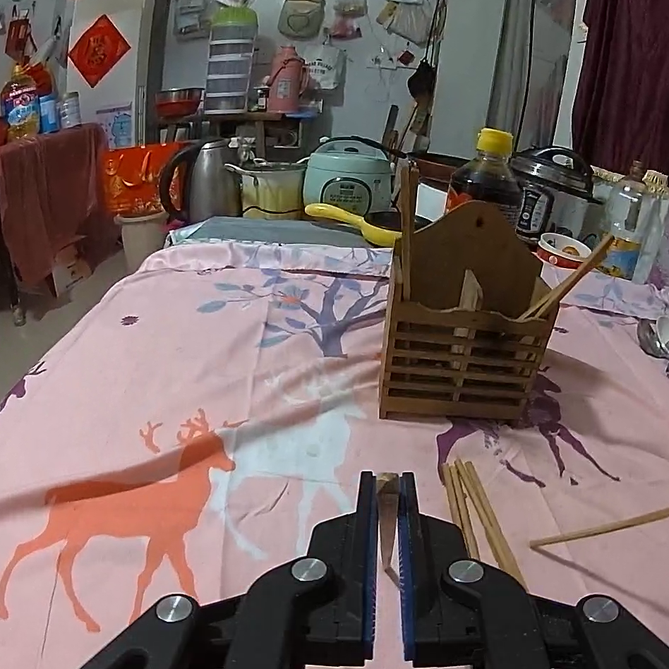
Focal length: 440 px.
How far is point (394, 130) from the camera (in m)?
2.222
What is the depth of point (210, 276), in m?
0.617
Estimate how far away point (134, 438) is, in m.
0.332
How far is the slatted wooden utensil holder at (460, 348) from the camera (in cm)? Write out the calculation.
True size: about 20.0 cm
Edges: (462, 416), (483, 202)
Apparent size = sqrt((483 - 462)^2 + (416 - 202)^2) = 215 px
Distance from the camera = focal length * true size / apparent size = 440 * 20.0 / 215 = 40.9 cm
